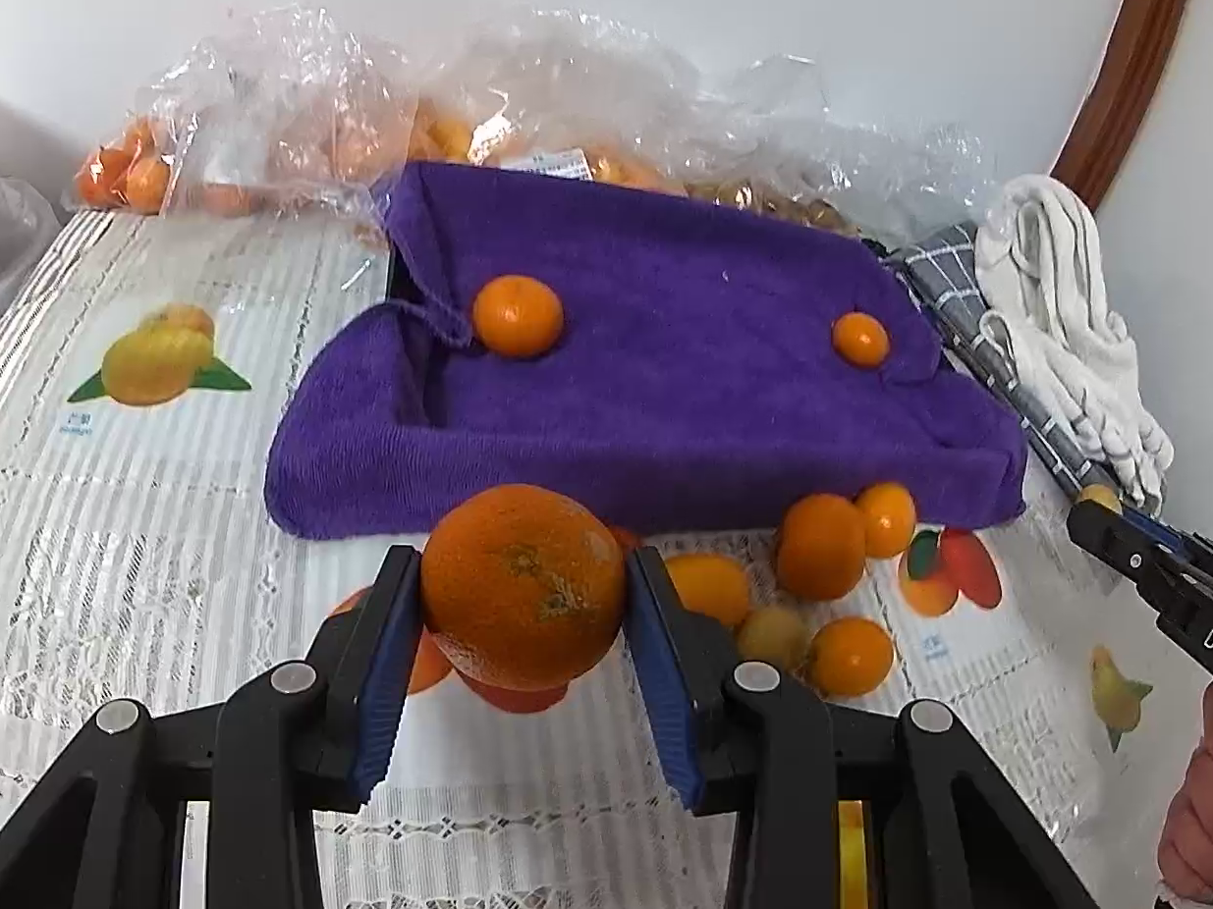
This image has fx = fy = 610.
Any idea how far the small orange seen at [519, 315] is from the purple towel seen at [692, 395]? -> about 9.3 centimeters
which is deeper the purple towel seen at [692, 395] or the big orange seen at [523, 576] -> the purple towel
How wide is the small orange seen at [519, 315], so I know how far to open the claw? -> about 4.0 centimeters
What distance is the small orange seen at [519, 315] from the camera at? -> about 25.9 centimeters
